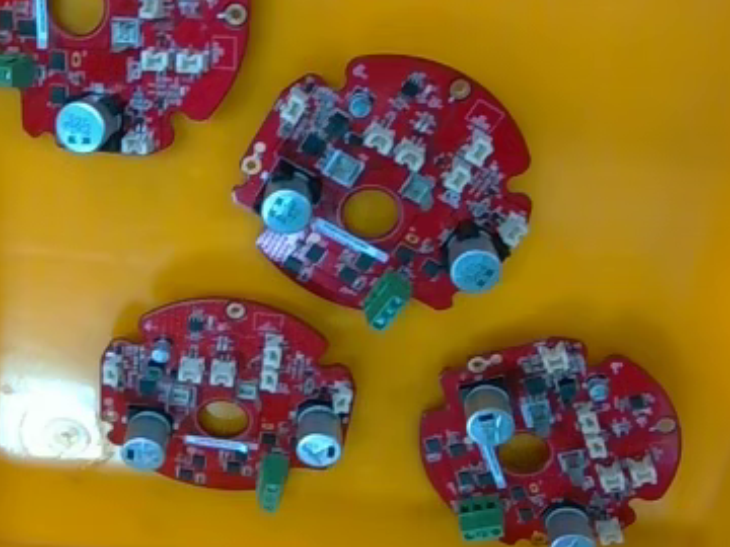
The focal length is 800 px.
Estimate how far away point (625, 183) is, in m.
0.26
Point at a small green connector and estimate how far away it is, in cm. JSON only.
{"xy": [475, 517], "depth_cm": 30.1}
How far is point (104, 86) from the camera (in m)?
0.25
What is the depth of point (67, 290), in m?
0.29
